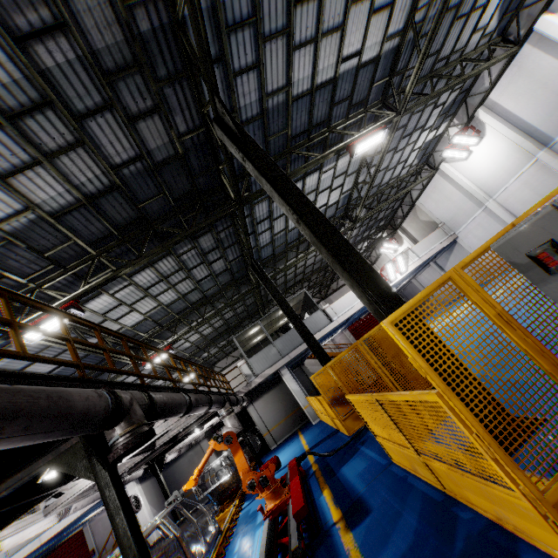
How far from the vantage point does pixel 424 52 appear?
9.19 meters

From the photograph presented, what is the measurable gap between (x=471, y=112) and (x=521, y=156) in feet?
12.1

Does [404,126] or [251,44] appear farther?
[404,126]

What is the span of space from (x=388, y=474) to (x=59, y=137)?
960 cm

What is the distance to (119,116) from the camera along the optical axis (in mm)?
6301

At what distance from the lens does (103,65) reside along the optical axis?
549 centimetres

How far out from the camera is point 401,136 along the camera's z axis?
592 inches

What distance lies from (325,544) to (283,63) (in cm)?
1088

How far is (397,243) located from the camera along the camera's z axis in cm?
2814

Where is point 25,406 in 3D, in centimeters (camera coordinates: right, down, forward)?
(-207, 105, 229)

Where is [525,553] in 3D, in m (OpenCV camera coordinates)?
(2.17, 2.41, 2.45)

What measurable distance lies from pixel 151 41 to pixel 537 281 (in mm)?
7559

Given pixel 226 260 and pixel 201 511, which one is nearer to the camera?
pixel 201 511

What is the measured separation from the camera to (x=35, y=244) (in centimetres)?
752

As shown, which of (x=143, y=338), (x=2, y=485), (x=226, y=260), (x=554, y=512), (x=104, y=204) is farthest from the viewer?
(x=143, y=338)

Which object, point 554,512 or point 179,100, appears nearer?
point 554,512

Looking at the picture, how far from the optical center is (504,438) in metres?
3.83

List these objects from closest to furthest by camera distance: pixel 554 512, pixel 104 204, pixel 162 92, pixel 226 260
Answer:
pixel 554 512 < pixel 162 92 < pixel 104 204 < pixel 226 260

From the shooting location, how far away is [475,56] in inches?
523

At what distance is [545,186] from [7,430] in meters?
21.6

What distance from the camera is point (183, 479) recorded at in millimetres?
18781

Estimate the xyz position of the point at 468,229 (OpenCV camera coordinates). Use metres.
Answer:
(13.74, -3.57, 20.22)

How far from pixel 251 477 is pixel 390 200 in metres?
17.7
